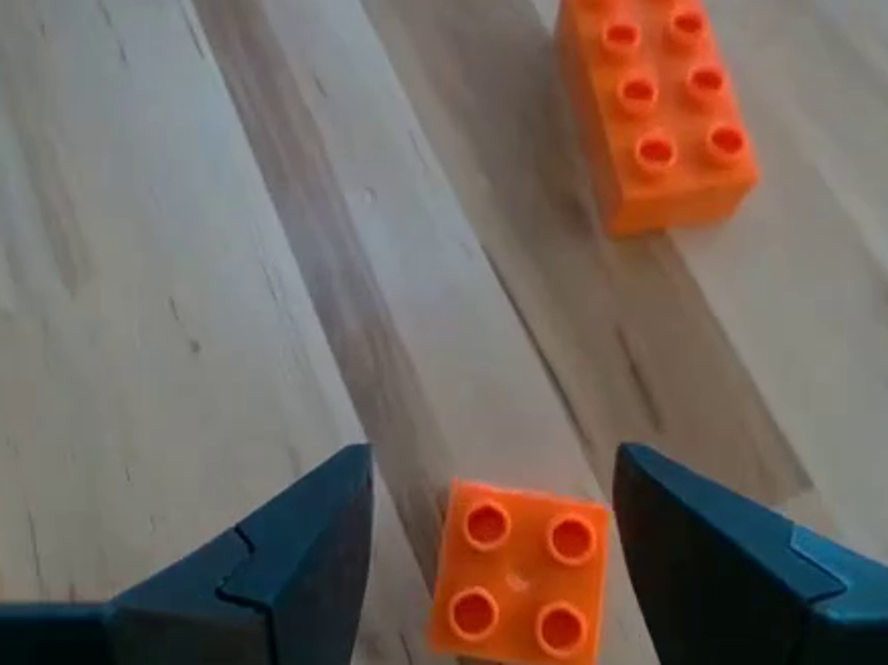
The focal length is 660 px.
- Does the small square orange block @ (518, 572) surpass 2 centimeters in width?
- Yes.
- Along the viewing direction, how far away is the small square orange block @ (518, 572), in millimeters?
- Roughly 124 millimeters.
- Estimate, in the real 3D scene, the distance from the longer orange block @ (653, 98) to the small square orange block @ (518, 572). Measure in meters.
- Roughly 0.108 meters.
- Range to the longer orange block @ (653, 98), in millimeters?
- Roughly 148 millimeters.
